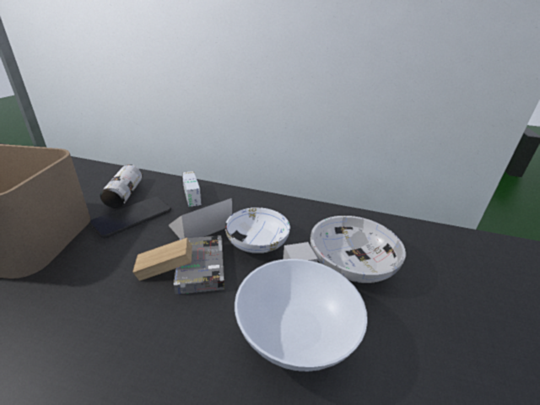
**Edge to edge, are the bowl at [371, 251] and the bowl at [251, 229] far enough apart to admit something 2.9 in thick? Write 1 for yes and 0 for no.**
0

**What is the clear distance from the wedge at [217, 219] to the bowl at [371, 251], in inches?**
6.9 in

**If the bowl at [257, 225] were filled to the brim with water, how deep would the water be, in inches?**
1.3 in

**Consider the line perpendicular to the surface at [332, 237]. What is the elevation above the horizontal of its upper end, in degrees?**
53°

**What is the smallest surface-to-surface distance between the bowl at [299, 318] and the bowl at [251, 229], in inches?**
2.5 in

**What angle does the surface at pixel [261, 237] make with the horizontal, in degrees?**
0°

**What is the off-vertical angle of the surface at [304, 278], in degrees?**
34°

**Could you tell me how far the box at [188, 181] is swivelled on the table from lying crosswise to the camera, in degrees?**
70°

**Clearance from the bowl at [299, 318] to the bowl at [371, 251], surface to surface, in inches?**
0.9 in

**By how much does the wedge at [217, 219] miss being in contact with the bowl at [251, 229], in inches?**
0.5 in

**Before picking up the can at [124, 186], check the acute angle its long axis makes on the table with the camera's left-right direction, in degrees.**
88°

